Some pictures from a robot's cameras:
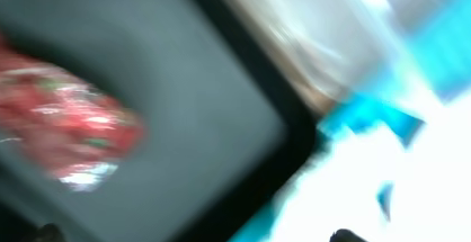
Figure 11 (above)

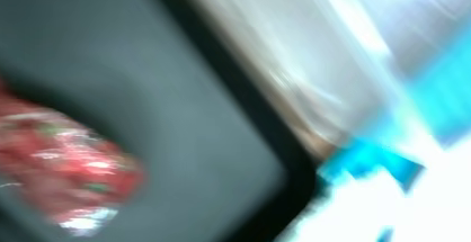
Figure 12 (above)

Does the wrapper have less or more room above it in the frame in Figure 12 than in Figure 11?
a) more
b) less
a) more
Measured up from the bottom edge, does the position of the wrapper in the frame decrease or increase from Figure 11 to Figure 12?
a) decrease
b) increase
a) decrease
